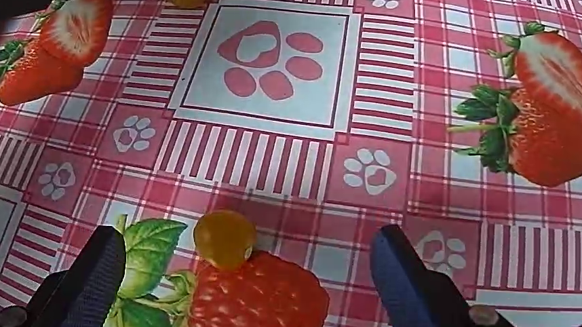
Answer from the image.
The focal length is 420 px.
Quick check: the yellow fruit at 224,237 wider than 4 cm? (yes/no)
no
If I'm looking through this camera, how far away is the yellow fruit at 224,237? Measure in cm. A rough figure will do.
roughly 13 cm
